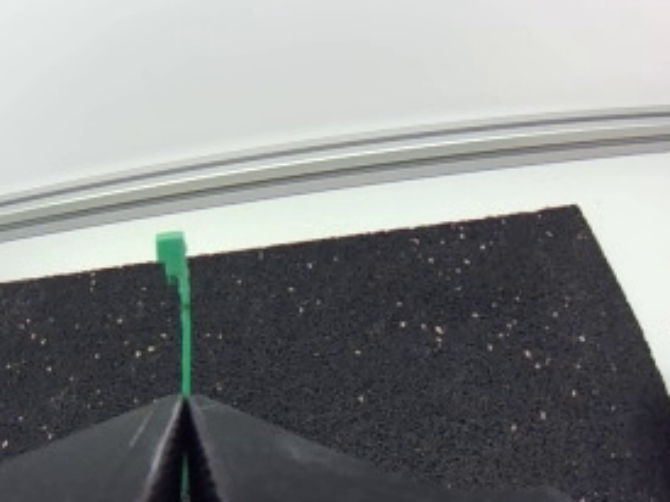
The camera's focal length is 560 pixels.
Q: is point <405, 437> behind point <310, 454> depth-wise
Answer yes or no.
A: yes
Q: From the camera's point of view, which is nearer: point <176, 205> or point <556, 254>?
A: point <556, 254>
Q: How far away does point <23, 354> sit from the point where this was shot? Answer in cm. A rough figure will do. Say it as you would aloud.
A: forty-two centimetres
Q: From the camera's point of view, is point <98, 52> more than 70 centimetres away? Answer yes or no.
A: no
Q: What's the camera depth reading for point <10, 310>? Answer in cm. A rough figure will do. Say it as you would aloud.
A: forty-five centimetres
